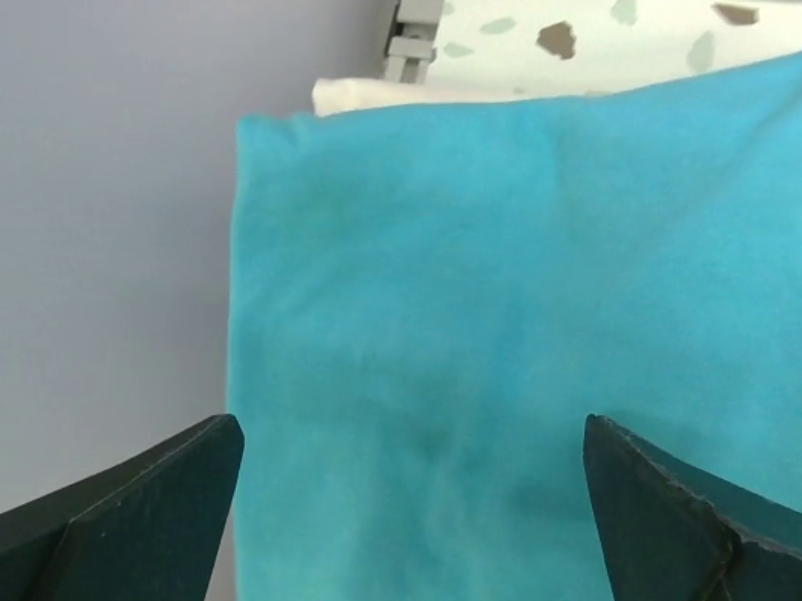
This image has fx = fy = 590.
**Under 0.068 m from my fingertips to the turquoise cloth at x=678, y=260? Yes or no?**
no

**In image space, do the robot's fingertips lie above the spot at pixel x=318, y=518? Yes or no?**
yes

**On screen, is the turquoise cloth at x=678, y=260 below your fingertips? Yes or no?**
no

